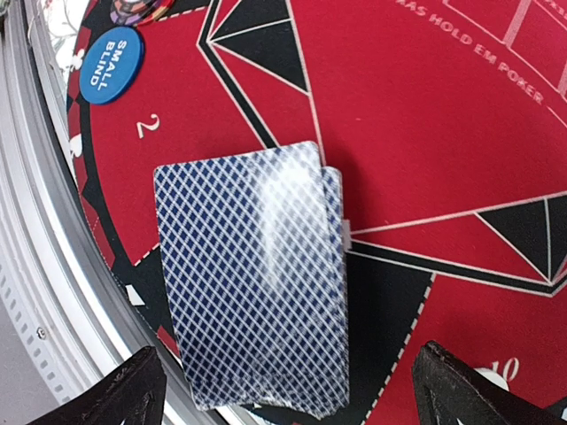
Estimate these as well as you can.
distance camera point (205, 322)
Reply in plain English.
It's about 10.3 cm away.
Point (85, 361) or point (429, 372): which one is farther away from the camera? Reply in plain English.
Point (85, 361) is the more distant one.
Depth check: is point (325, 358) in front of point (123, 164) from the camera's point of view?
Yep.
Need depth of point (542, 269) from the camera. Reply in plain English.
I'd say 10.3 cm.
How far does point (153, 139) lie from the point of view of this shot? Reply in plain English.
13.5 cm from the camera.
